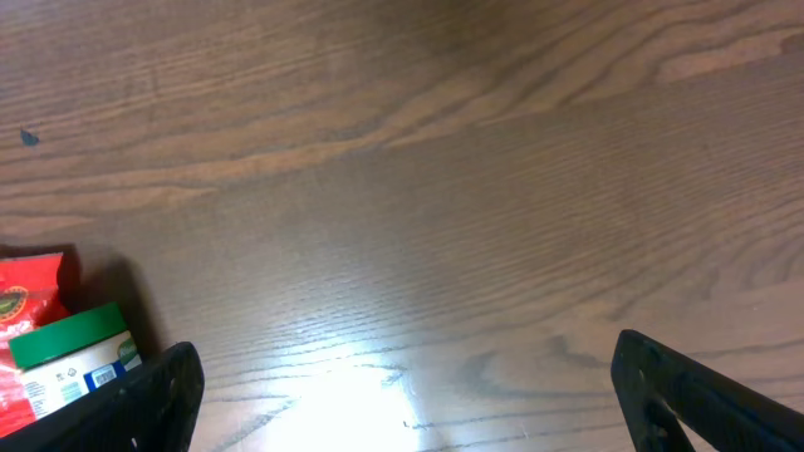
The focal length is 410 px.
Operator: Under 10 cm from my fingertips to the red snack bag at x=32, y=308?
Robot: no
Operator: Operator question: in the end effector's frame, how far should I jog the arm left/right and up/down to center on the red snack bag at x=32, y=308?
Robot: left 27.7 cm / down 11.2 cm
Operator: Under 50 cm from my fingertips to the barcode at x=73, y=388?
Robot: yes
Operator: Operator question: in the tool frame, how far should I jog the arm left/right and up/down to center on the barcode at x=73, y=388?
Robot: left 21.8 cm / down 14.1 cm
